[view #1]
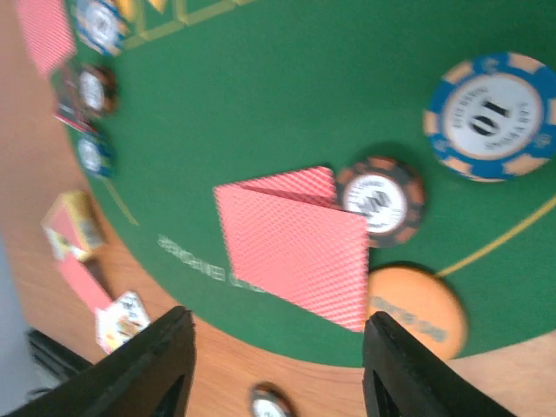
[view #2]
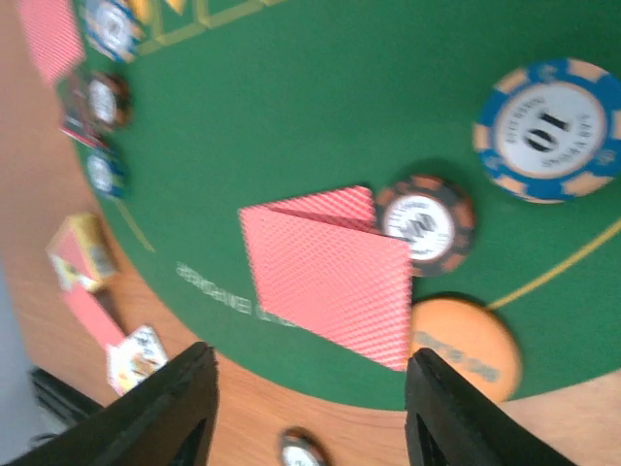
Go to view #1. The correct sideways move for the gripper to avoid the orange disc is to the left.
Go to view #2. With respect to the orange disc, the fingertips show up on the left side of the frame.
